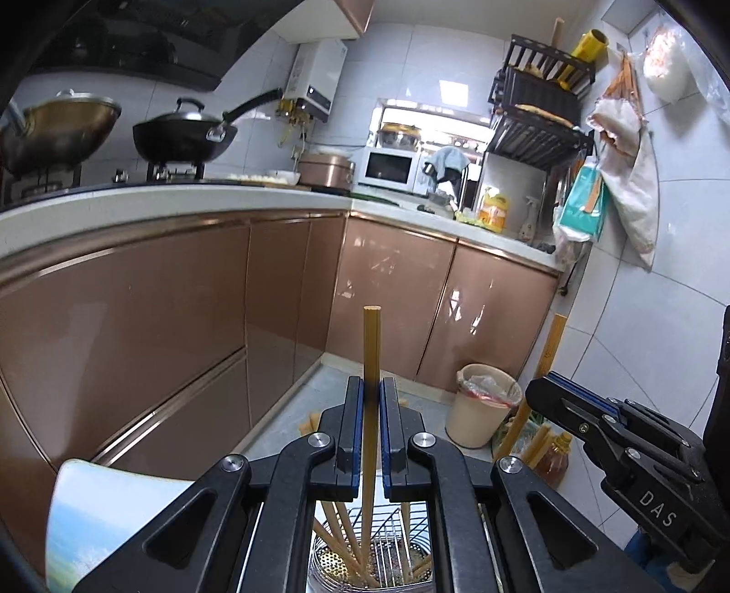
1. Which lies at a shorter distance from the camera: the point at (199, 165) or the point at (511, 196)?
the point at (199, 165)
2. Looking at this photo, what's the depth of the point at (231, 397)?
648mm
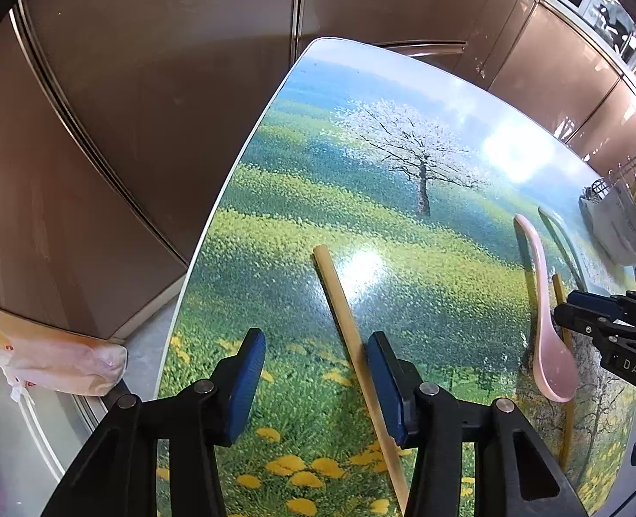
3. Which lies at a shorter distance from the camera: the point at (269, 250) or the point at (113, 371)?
the point at (269, 250)
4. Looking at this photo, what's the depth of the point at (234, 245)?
140mm
